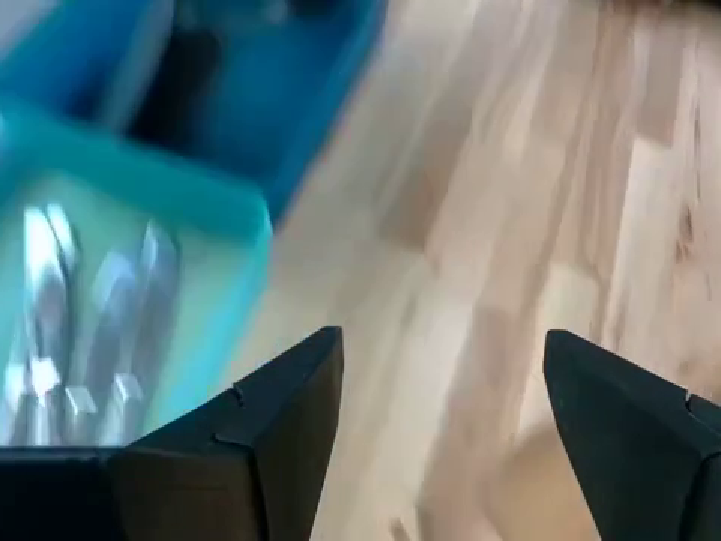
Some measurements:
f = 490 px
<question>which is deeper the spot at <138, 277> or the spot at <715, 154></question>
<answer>That would be the spot at <715, 154>.</answer>
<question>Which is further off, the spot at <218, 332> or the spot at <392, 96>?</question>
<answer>The spot at <392, 96>, I'd say.</answer>
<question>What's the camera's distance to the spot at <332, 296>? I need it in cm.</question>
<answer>It's roughly 32.1 centimetres from the lens.</answer>
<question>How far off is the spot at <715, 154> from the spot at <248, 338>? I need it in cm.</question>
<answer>40.3 centimetres or so.</answer>
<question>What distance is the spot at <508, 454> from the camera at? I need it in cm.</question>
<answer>The camera is 28.1 centimetres from the spot at <508, 454>.</answer>
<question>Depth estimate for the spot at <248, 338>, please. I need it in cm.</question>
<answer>The spot at <248, 338> sits about 30.8 centimetres away.</answer>
